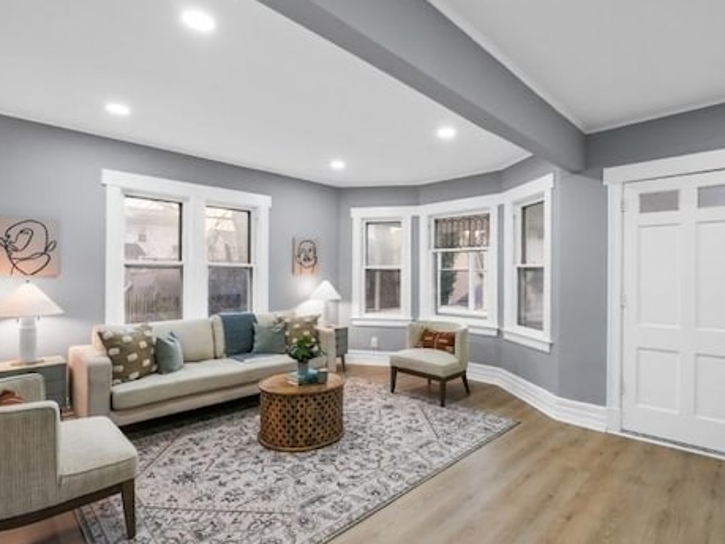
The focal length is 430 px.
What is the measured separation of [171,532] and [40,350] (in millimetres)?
2432

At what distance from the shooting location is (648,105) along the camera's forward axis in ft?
9.89

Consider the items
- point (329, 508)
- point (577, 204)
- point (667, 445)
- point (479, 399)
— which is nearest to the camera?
point (329, 508)

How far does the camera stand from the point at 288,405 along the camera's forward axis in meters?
3.18

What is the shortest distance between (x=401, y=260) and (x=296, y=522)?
13.1ft

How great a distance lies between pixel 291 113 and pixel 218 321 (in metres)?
2.28

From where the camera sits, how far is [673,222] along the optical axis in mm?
3099

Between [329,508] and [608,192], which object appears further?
[608,192]

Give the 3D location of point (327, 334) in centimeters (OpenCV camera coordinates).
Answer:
(-36, 70, 477)

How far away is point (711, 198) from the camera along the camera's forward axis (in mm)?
2944

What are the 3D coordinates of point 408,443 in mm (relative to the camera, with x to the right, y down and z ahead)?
(364, 1319, 3242)

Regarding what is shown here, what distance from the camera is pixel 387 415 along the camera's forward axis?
3860 mm

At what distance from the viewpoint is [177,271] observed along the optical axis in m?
4.74

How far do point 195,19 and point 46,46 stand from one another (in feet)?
3.33

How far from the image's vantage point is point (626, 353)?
334 centimetres

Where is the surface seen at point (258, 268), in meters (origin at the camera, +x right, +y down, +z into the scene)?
(-1.24, -0.04, 5.31)

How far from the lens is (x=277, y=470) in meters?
2.88

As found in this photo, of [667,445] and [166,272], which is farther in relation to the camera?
[166,272]

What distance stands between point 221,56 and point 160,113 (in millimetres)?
1253

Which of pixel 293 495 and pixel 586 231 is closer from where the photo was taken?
pixel 293 495

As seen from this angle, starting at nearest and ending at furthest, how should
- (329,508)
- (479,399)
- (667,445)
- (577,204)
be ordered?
(329,508)
(667,445)
(577,204)
(479,399)

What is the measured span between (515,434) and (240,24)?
11.2 ft

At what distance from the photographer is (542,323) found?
4256mm
